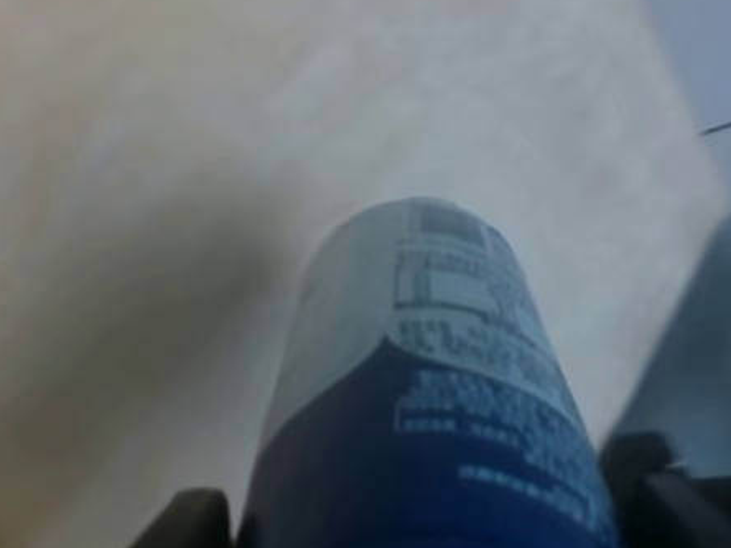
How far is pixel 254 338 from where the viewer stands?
0.443m

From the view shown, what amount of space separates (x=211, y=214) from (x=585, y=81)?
1.044 feet

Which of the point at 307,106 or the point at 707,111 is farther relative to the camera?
the point at 707,111

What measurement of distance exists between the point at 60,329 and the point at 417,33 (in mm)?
269

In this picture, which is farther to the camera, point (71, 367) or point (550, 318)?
point (550, 318)

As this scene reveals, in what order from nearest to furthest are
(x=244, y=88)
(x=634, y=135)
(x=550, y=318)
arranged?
(x=244, y=88), (x=550, y=318), (x=634, y=135)

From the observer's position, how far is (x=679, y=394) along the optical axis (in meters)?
0.785

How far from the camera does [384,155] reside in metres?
0.518

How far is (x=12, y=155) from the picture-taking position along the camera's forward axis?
38.6cm

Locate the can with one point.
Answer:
[428, 405]

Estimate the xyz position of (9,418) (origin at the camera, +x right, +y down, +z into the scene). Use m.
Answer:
(-0.129, 0.053, 0.365)

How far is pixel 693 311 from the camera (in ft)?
2.566

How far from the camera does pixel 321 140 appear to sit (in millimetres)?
491

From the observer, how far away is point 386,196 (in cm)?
51.5

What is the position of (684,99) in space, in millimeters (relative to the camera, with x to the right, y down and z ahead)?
(240, -131, 761)

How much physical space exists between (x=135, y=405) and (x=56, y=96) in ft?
0.416

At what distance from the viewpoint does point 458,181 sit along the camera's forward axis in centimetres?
55.5

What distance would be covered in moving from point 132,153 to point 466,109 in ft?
0.720
